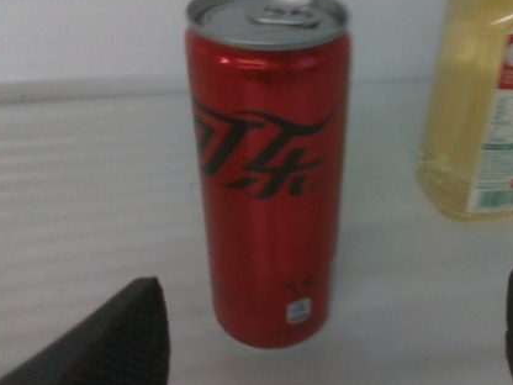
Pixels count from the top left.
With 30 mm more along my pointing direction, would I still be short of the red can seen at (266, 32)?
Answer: Yes.
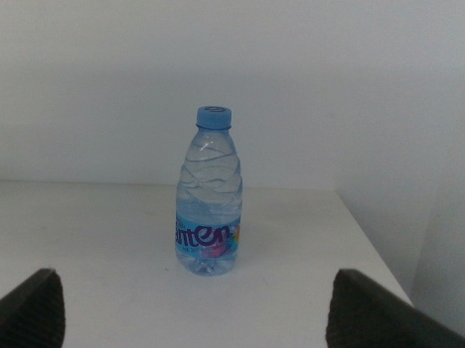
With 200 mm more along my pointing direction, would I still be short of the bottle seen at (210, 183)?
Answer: Yes.
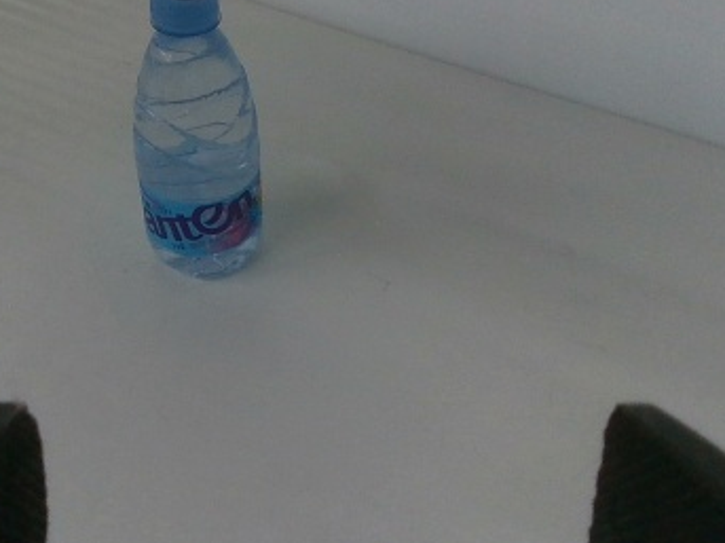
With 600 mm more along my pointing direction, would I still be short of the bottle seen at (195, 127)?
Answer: No.
